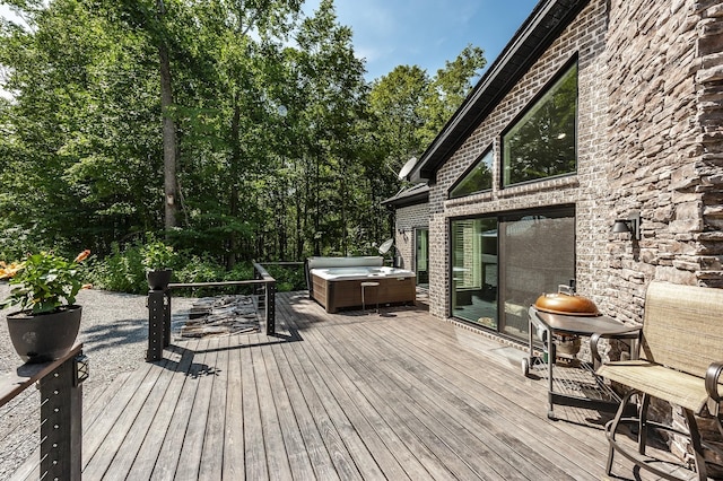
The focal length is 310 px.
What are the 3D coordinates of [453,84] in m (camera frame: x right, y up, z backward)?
(4.81, 8.17, -16.33)

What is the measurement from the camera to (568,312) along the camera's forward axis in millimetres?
2770

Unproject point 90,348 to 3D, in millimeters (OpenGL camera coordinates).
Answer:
(-3780, -1507, -4371)

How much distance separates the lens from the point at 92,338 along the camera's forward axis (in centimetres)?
480

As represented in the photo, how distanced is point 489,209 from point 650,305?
103 inches

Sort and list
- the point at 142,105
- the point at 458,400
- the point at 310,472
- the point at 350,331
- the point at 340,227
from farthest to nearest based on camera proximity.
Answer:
the point at 340,227, the point at 142,105, the point at 350,331, the point at 458,400, the point at 310,472

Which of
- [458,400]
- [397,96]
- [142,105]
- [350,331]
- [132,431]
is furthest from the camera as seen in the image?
[397,96]

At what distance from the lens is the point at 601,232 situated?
10.7ft

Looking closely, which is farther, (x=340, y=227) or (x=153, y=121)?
(x=340, y=227)

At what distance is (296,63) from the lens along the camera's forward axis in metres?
12.1

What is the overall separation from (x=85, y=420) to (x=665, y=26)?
554cm

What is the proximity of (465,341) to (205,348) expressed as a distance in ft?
12.3

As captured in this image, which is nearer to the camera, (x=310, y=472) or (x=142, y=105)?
(x=310, y=472)

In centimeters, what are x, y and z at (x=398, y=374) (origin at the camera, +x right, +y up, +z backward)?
(42, -151, -354)

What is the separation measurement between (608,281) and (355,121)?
12019mm

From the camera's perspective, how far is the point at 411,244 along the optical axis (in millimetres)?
9195

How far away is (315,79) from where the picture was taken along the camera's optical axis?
41.0 ft

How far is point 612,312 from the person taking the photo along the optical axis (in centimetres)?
306

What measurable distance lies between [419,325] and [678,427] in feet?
11.5

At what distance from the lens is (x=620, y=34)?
3012mm

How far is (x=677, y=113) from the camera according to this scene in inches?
87.6

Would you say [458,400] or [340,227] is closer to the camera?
[458,400]

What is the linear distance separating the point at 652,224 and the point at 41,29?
1738 cm
